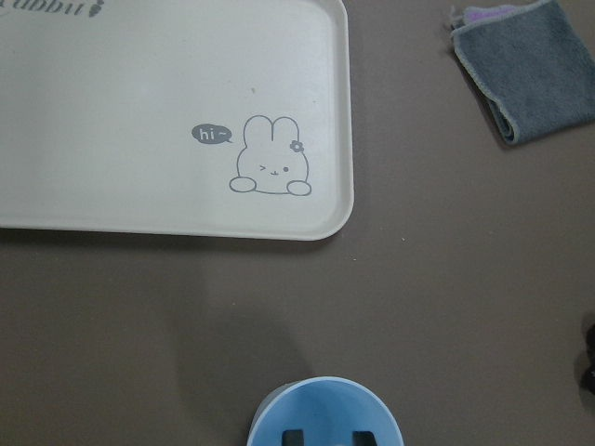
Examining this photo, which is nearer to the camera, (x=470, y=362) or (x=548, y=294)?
(x=470, y=362)

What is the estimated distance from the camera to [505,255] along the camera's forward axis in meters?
0.338

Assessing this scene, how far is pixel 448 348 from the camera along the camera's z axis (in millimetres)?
309

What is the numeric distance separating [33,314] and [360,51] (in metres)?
0.309

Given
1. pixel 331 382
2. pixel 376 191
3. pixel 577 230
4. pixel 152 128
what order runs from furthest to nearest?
pixel 577 230 > pixel 376 191 > pixel 152 128 > pixel 331 382

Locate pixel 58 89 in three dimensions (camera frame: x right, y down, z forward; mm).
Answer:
(-169, -96, 303)

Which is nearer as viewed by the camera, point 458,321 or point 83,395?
point 83,395

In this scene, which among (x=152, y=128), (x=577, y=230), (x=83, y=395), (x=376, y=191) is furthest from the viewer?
(x=577, y=230)

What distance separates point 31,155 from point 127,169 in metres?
0.062

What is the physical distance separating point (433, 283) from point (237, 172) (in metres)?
0.166

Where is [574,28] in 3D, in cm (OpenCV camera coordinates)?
(26.7, -19.1, 41.6)

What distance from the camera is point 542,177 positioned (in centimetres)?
36.3

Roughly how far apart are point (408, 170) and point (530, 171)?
0.361 feet

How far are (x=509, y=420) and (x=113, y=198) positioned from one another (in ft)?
1.032

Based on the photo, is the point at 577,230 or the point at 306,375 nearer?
the point at 306,375

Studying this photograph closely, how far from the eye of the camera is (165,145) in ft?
1.009

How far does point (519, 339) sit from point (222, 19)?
33.5 centimetres

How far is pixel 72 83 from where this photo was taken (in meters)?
0.306

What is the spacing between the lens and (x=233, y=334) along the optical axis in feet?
0.932

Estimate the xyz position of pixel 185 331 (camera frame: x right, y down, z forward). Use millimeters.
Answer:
(-73, 68, 279)

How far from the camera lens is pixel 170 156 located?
1.004 ft

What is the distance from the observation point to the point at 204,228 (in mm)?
296

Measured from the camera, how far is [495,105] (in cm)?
36.2
